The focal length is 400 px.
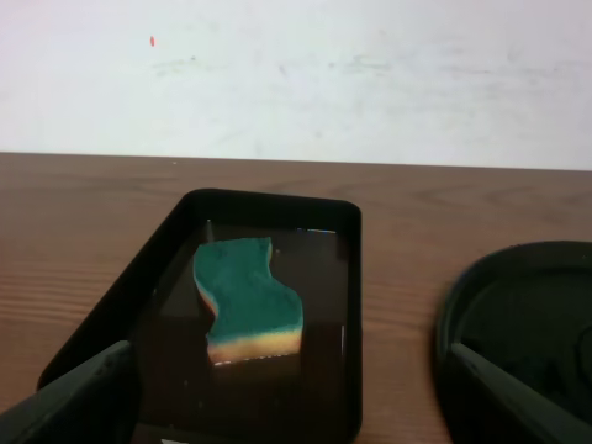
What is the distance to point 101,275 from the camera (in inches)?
14.54

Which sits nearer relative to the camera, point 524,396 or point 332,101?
point 524,396

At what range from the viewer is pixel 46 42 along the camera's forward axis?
0.524 m

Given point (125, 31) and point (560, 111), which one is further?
point (560, 111)

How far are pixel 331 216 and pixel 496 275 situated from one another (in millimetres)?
166

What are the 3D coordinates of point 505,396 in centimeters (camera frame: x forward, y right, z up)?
(7.1, 3.7, -3.1)

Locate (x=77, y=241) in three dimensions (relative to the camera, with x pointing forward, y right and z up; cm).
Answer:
(41.5, -23.0, -2.0)

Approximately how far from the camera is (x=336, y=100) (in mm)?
560

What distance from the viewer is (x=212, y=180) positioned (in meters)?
0.543

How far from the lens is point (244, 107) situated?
0.566 meters

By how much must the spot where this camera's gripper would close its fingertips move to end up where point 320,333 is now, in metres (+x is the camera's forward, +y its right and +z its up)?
(0.218, 0.021, -0.053)

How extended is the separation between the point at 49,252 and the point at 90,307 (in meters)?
0.107

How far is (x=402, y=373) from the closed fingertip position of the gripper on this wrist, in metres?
0.221

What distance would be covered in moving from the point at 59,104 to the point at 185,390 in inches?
19.28

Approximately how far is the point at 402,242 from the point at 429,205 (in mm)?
99

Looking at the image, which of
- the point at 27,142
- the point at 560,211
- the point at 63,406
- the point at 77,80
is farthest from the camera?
the point at 27,142

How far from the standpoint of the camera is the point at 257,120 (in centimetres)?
57.5

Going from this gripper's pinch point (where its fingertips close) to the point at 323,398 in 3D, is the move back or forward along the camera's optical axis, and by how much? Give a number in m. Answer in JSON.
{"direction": "forward", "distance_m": 0.170}

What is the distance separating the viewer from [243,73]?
54.2 centimetres

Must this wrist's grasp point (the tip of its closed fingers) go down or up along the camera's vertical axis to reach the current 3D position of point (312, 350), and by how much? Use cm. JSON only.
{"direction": "down", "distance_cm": 6.2}

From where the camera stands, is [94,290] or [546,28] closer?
[94,290]

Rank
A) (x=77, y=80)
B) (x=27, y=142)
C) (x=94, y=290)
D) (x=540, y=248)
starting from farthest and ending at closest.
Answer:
(x=27, y=142) > (x=77, y=80) > (x=540, y=248) > (x=94, y=290)

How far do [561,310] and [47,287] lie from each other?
45.1cm

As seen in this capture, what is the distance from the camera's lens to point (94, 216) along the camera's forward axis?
45.7 cm

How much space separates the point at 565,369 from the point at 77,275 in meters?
0.412

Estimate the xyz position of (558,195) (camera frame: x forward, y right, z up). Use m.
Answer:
(0.538, 0.351, 0.036)

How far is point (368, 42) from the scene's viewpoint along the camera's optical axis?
0.522 m
